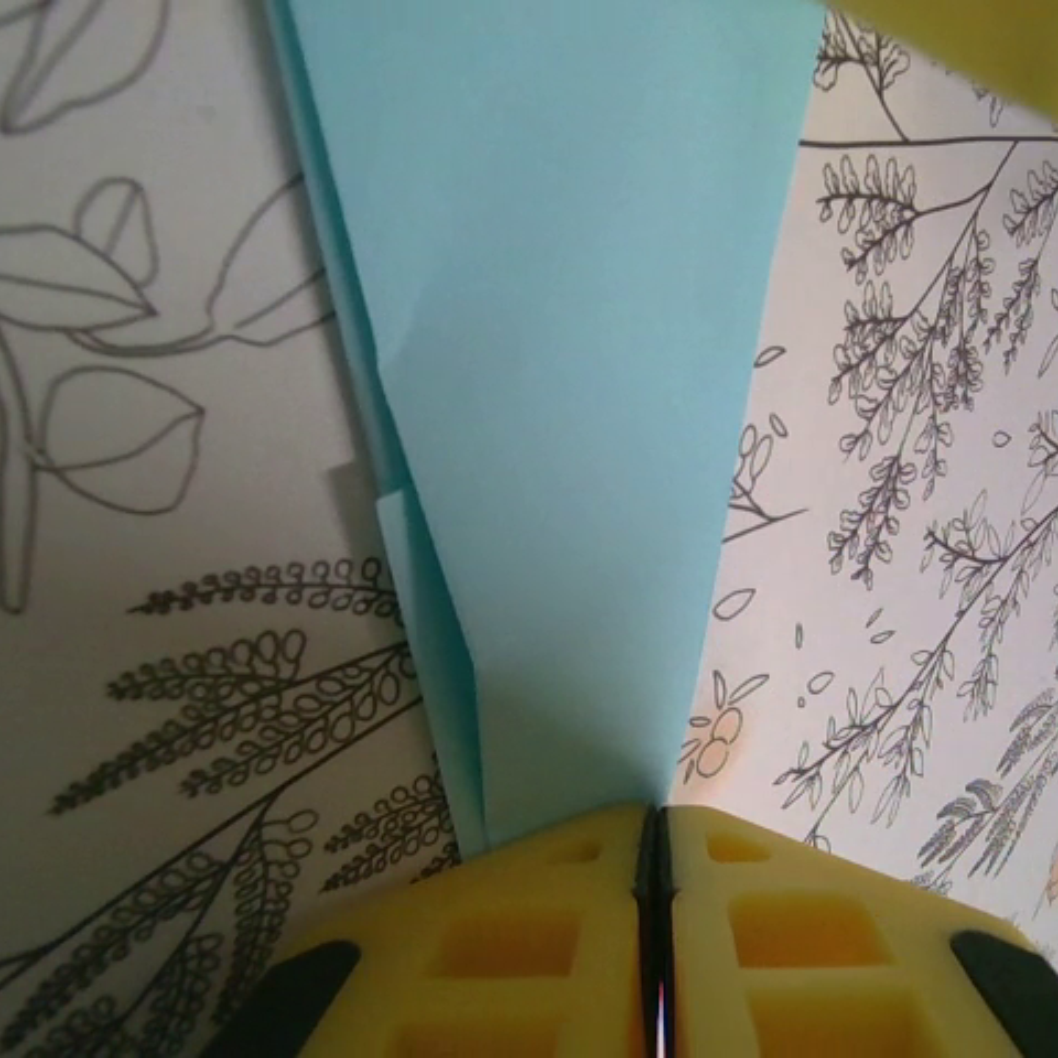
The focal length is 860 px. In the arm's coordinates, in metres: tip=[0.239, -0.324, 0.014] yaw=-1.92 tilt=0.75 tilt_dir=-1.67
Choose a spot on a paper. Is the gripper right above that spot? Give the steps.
Paper: pixel (563, 199)
Going straight down, the gripper lands at: (640, 837)
Gap right in the picture ≈ -0.011 m
Gap up in the picture ≈ 0.065 m
Picture right, in the arm's axes = (cos(yaw), sin(yaw)) = (cos(-1.92), sin(-1.92)) = (-0.342, -0.940)
Picture up, in the arm's axes = (-sin(yaw), cos(yaw)) = (0.940, -0.342)
Move = gap right * picture right + gap up * picture up = -0.011 * (-0.342, -0.940) + 0.065 * (0.940, -0.342) = (0.065, -0.012) m
Goal = tip + move = (0.239, -0.324) + (0.065, -0.012) = (0.304, -0.336) m
Length of the move = sqrt(0.065^2 + (-0.012)^2) = 0.066 m
Lined up (within 0.02 m)? 0.066 >= 0.02, so no
